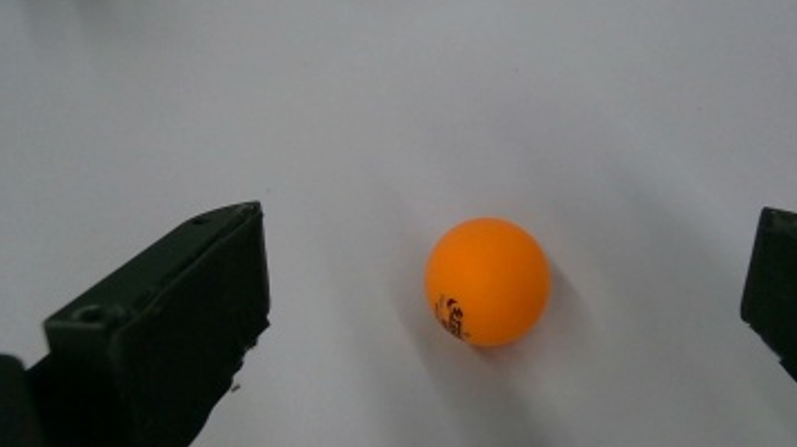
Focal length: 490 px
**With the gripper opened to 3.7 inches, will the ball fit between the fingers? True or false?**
true

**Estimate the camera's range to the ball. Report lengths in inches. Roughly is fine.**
about 6 inches

